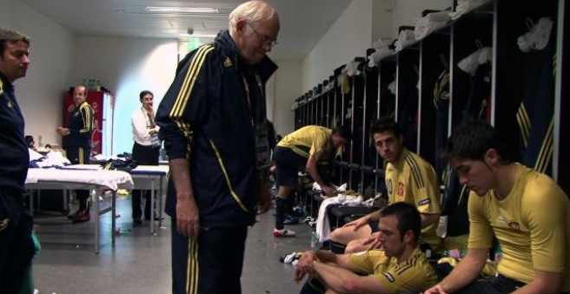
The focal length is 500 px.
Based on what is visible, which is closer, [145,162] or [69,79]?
[145,162]

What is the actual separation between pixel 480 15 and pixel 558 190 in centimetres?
135

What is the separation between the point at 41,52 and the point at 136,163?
4.01 m

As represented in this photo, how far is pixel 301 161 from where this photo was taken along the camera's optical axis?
5.08 meters

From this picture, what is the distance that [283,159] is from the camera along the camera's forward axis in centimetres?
509

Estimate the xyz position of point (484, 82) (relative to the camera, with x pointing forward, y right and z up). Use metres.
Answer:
(2.59, 1.04, 0.34)

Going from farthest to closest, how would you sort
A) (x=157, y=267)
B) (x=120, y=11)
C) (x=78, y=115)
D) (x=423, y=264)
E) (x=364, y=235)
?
(x=120, y=11) → (x=78, y=115) → (x=157, y=267) → (x=364, y=235) → (x=423, y=264)

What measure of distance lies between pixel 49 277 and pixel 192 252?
2.30 metres

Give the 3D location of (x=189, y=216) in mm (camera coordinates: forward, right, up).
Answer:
(1481, -284, -206)

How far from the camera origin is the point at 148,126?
5675 millimetres

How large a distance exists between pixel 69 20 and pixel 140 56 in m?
1.64

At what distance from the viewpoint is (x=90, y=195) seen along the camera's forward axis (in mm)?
6293

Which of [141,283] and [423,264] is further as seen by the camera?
[141,283]

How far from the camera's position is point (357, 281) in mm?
1925

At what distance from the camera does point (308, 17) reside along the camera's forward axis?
7.45 meters

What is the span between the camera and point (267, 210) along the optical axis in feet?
6.19

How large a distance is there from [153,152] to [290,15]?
9.93 feet

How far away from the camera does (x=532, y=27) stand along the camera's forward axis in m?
2.26

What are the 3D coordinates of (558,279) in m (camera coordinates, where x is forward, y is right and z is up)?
(1.43, 0.79, -0.38)

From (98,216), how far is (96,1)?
4.27 meters

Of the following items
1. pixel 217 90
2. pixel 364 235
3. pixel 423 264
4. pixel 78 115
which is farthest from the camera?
pixel 78 115

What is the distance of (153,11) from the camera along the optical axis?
7636 mm
